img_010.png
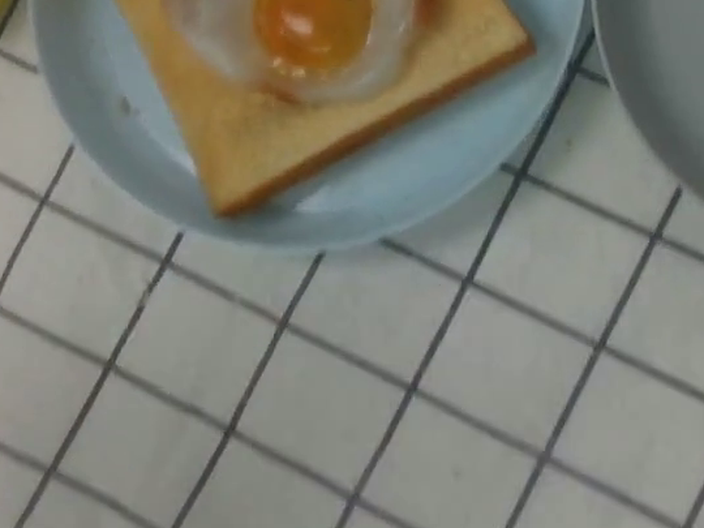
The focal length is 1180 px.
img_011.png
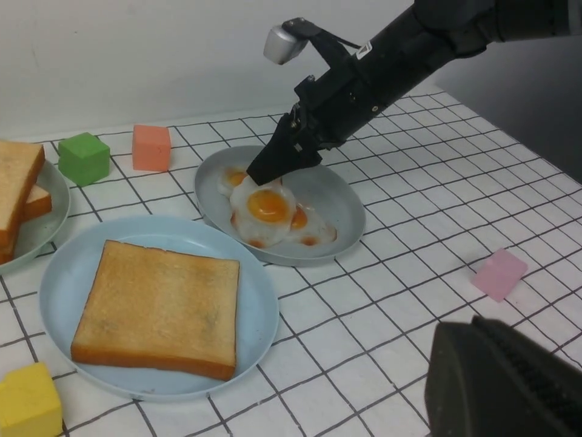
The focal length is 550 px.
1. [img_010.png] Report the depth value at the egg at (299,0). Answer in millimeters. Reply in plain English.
The depth is 374 millimetres.
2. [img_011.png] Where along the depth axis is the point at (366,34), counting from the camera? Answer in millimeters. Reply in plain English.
Somewhere near 782 millimetres.
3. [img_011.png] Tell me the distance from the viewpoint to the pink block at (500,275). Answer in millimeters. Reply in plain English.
It's about 568 millimetres away.
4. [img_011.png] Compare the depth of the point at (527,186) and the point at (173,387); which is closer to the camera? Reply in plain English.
That would be the point at (173,387).
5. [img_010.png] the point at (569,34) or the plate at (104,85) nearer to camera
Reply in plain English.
The point at (569,34) is closer to the camera.
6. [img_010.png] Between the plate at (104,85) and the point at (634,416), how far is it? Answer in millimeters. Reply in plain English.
That's roughly 212 millimetres.
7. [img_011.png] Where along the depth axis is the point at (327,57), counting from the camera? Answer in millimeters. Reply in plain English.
478 millimetres, roughly.
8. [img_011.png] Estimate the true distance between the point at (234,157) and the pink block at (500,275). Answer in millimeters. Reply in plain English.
roughly 307 millimetres
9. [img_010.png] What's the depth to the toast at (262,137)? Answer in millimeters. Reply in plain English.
Somewhere near 384 millimetres.
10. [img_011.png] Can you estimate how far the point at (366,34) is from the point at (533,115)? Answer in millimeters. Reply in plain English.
I get 635 millimetres.
